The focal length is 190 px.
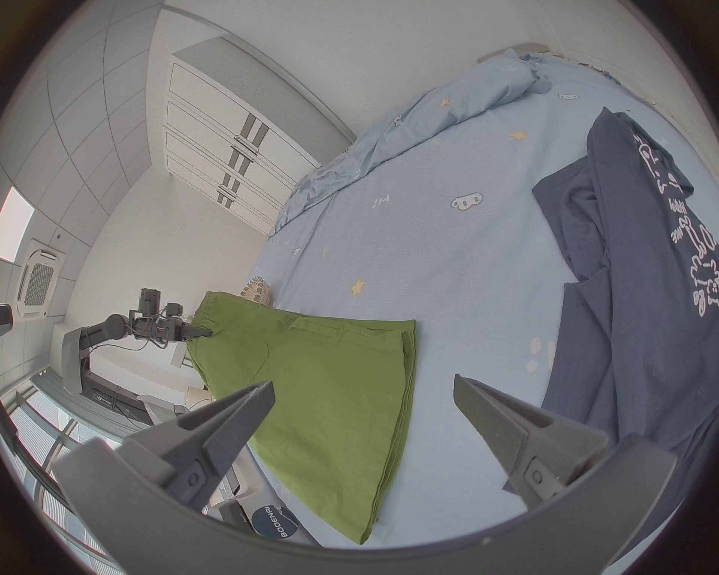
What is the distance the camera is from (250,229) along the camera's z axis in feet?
7.897

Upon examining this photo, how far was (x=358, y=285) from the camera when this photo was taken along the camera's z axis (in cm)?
36.1

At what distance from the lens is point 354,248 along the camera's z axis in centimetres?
43.5

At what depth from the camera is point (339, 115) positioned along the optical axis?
4.221 feet

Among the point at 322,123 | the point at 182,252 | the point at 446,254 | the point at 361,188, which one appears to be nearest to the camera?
the point at 446,254

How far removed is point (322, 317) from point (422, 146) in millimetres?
530

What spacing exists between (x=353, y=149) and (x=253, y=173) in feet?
4.167

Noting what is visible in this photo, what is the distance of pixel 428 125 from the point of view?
43.6cm

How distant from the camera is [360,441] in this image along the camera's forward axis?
194 mm

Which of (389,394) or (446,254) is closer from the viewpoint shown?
(389,394)

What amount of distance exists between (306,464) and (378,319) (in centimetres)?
23.8

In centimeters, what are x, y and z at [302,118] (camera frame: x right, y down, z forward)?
(-42.9, -128.3, 114.4)

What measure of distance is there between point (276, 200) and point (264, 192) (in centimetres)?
13.9

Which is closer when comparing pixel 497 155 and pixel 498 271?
pixel 498 271

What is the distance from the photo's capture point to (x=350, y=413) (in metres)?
0.222

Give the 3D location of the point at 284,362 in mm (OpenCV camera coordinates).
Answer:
(-140, 140, 339)

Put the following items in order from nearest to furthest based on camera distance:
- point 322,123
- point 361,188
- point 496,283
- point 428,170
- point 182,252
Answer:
point 496,283 → point 428,170 → point 361,188 → point 322,123 → point 182,252

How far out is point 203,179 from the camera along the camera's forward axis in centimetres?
162.9

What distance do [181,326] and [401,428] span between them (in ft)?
1.590

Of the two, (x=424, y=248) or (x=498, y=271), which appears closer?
(x=498, y=271)

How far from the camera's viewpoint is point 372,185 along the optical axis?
54.3cm

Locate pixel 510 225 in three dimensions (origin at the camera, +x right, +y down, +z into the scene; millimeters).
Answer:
(195, -81, 203)

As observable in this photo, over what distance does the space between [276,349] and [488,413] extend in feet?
1.255
